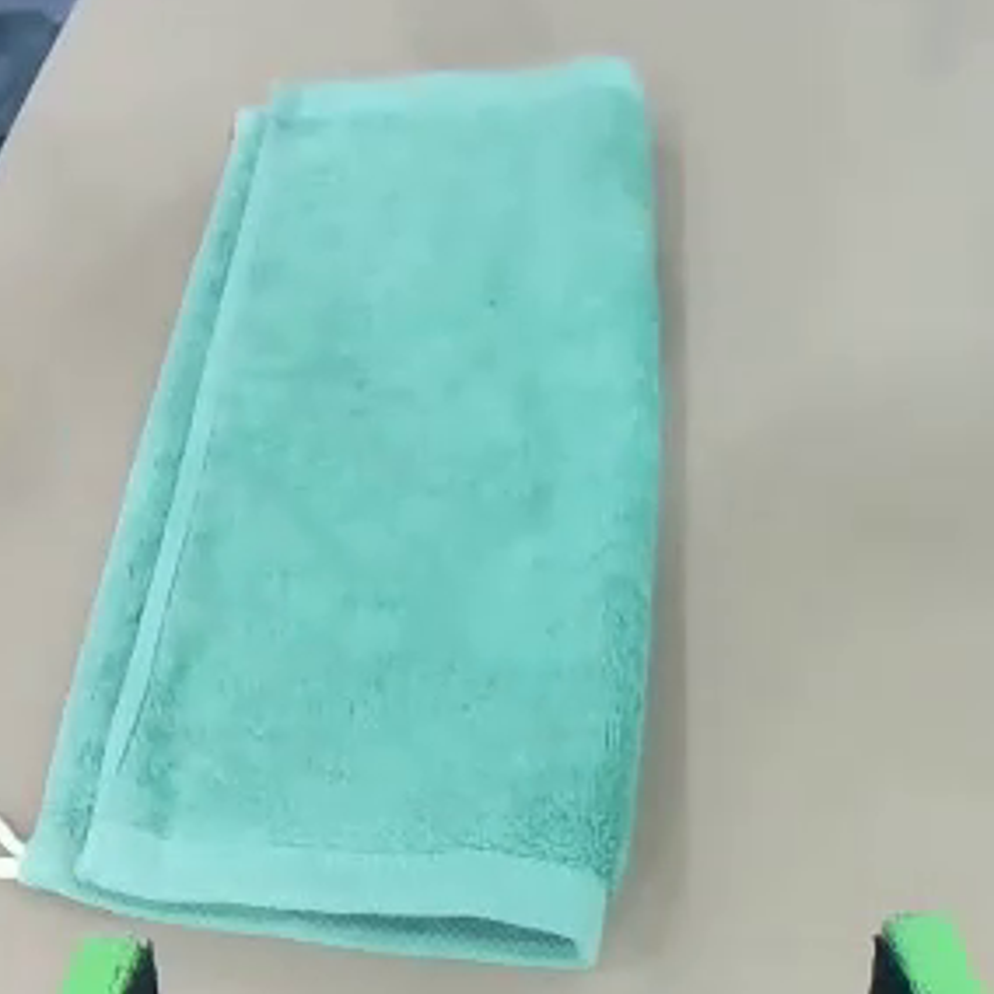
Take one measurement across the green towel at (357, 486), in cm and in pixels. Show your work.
Real size ≈ 17.7 cm
Edge pixels: (139, 456), (652, 528)
Size in pixels = √((652 − 139)² + (528 − 456)²) = 518 px
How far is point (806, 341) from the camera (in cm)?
45.2
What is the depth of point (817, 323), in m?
0.457
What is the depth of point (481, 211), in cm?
47.5
